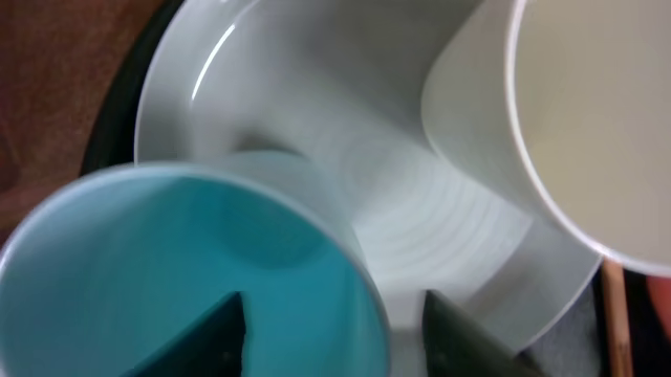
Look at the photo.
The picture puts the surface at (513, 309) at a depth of 15.1 cm.
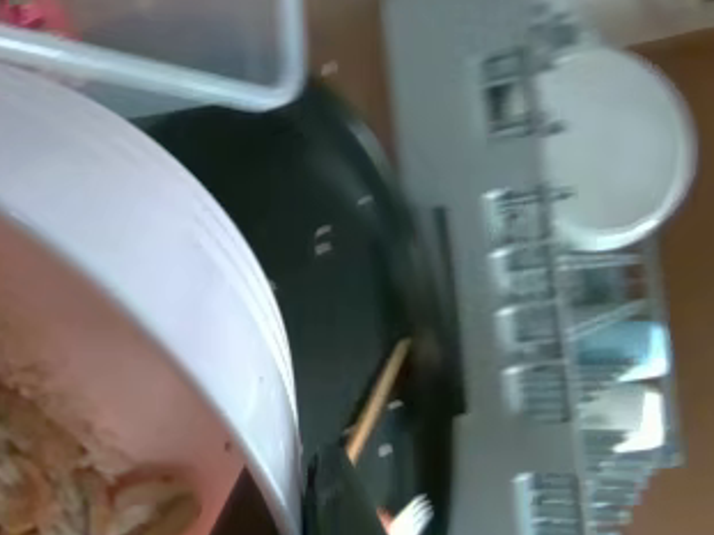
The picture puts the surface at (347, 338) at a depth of 44.0 cm.
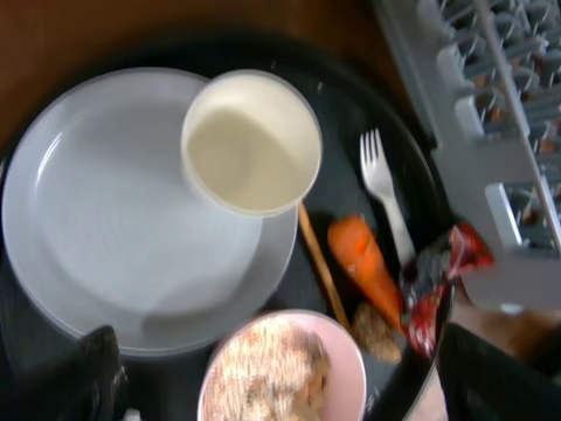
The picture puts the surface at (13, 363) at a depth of 23.7 cm.
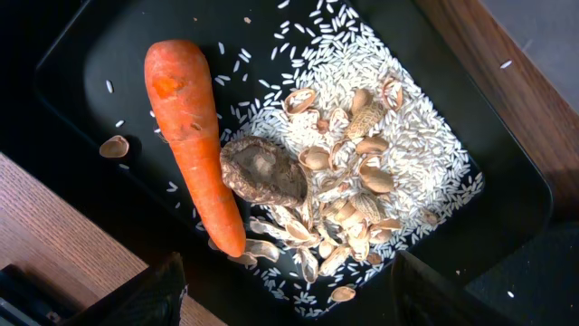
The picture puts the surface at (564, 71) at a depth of 17.6 cm.
